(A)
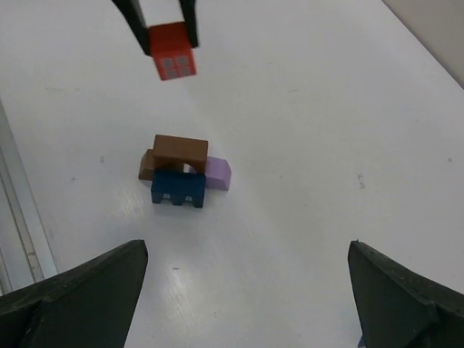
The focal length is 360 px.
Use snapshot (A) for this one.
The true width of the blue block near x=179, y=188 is four centimetres.
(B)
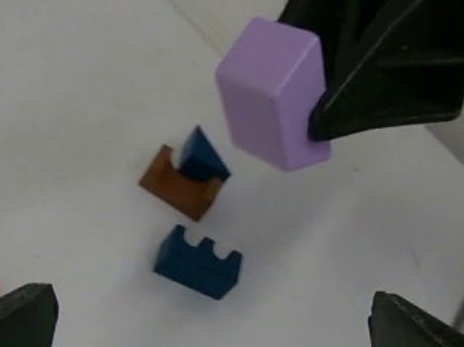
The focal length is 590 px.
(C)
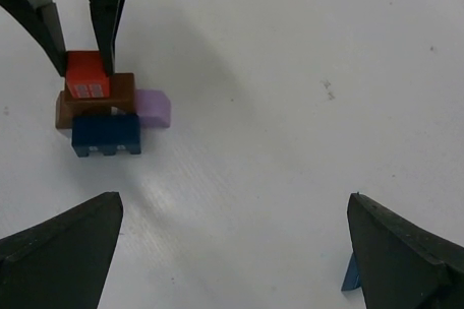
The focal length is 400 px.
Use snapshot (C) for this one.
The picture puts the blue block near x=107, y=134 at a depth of thirty-six centimetres.
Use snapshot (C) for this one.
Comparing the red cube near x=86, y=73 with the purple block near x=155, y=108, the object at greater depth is the purple block.
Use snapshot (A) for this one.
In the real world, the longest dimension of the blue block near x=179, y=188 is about six centimetres.
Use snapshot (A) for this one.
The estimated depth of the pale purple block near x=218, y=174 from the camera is forty-three centimetres.
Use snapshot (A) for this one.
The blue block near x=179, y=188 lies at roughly forty centimetres from the camera.
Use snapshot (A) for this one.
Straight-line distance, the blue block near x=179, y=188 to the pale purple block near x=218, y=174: five centimetres.
